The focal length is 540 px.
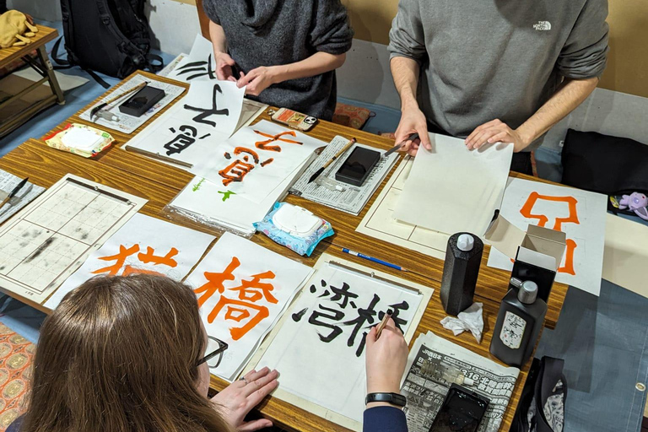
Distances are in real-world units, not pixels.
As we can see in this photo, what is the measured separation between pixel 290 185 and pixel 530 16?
0.79 meters

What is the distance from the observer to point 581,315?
1.93m

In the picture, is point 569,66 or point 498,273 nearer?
point 498,273

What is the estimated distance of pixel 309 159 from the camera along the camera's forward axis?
1.53m

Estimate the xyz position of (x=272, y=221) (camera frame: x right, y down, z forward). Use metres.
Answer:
(-0.13, 0.01, 1.34)

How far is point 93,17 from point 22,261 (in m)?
2.19

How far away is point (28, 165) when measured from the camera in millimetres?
1565

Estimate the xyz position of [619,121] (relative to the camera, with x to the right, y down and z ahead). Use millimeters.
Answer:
(1339, -430, 2430)

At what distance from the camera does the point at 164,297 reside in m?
0.83

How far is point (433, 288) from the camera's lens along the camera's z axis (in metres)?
1.21

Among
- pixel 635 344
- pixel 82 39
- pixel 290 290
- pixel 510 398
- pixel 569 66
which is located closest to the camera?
pixel 510 398

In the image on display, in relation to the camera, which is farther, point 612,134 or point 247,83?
point 612,134

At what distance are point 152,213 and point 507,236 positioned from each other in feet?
2.91

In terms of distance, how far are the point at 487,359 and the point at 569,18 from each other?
922 mm

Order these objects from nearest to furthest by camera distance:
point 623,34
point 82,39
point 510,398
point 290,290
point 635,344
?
1. point 510,398
2. point 290,290
3. point 635,344
4. point 623,34
5. point 82,39

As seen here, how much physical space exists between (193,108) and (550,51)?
108 cm

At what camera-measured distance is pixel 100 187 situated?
149 centimetres

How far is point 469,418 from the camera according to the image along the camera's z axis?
98 centimetres

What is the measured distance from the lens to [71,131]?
1.63 meters

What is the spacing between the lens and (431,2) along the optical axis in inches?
60.4

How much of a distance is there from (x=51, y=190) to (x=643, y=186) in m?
2.20

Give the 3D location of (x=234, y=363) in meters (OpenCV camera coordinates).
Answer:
(-0.18, 0.30, 1.09)

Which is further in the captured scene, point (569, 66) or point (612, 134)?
point (612, 134)
